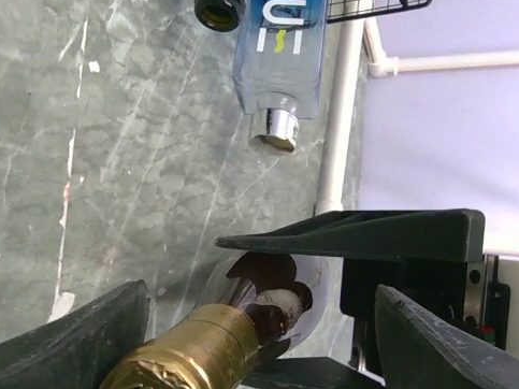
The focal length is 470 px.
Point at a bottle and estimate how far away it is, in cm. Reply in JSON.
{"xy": [282, 30], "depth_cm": 31.7}
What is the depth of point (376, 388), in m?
0.22
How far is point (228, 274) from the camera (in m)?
0.22
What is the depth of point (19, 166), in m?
0.21
